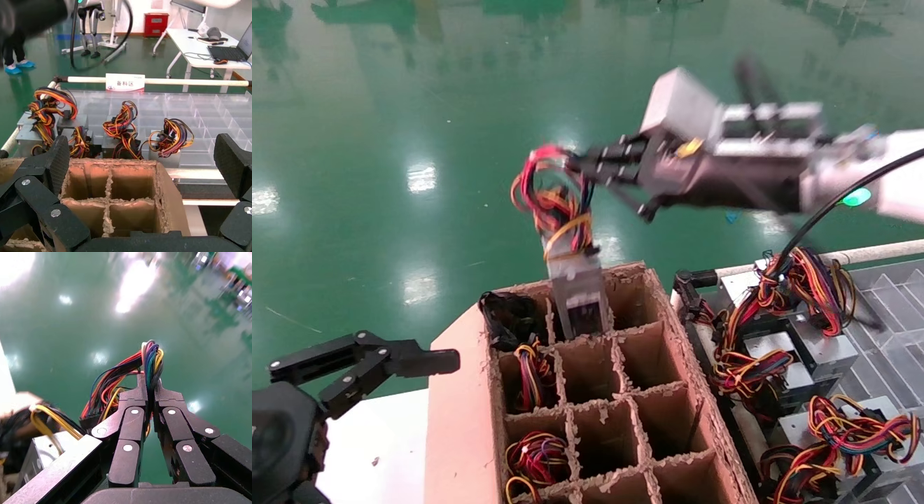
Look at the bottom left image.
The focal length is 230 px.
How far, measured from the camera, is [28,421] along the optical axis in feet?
1.186

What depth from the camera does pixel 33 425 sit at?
1.203ft

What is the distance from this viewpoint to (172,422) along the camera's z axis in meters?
0.107

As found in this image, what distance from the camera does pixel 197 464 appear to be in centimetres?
8.1

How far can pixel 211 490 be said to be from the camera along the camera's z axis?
0.067 meters

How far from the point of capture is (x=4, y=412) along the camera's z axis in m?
0.359

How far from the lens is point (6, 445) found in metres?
0.328

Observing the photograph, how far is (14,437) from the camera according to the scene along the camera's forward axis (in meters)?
0.342
